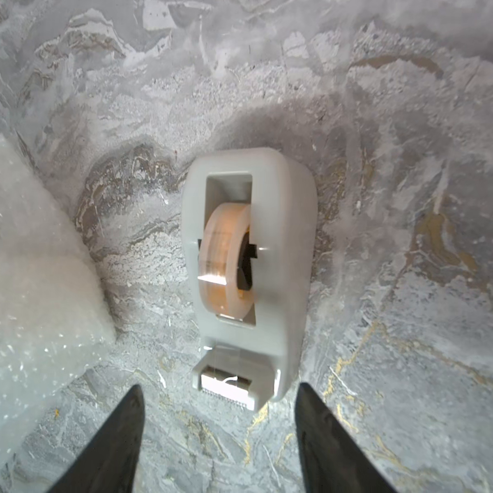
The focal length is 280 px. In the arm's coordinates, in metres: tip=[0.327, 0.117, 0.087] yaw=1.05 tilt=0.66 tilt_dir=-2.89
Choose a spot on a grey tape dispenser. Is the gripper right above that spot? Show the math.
Grey tape dispenser: at (287, 256)
Spot straight below the gripper: (269, 353)
Error right in the picture ~ 0.013 m
Error up in the picture ~ 0.046 m
Picture right, in the arm's axes = (cos(yaw), sin(yaw)) = (cos(1.05), sin(1.05)) = (0.498, 0.867)
Picture up, in the arm's axes = (-sin(yaw), cos(yaw)) = (-0.867, 0.498)
Move = error right * picture right + error up * picture up = 0.013 * (0.498, 0.867) + 0.046 * (-0.867, 0.498) = (-0.033, 0.034) m
Goal = tip + move = (0.327, 0.117) + (-0.033, 0.034) = (0.294, 0.151) m
Length of the move = sqrt((-0.033)**2 + 0.034**2) = 0.047 m
Lined up (within 0.02 m)? 0.047 >= 0.02, so no
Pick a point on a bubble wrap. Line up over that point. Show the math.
Bubble wrap: at (14, 277)
Spot straight below the gripper: (269, 353)
Error right in the picture ~ -0.148 m
Error up in the picture ~ 0.029 m
Picture right, in the arm's axes = (cos(yaw), sin(yaw)) = (cos(1.05), sin(1.05)) = (0.498, 0.867)
Picture up, in the arm's axes = (-sin(yaw), cos(yaw)) = (-0.867, 0.498)
Move = error right * picture right + error up * picture up = -0.148 * (0.498, 0.867) + 0.029 * (-0.867, 0.498) = (-0.099, -0.114) m
Goal = tip + move = (0.327, 0.117) + (-0.099, -0.114) = (0.228, 0.003) m
Length of the move = sqrt((-0.099)**2 + (-0.114)**2) = 0.151 m
Lined up to begin with (within 0.02 m)? 0.151 >= 0.02, so no
